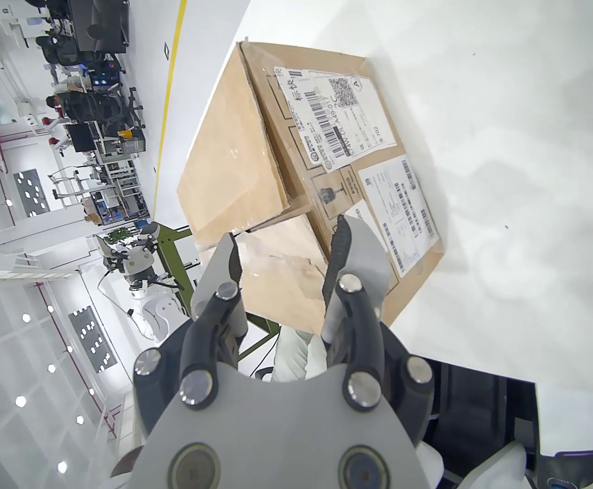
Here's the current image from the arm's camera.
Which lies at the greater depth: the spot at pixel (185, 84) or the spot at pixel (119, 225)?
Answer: spot at pixel (119, 225)
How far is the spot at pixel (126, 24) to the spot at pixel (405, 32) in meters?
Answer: 3.95
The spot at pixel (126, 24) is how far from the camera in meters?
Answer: 2.47
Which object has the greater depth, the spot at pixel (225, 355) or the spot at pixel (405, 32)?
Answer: spot at pixel (405, 32)
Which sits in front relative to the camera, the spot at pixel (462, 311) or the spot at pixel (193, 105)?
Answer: spot at pixel (462, 311)
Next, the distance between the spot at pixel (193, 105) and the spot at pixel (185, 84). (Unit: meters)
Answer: 0.21
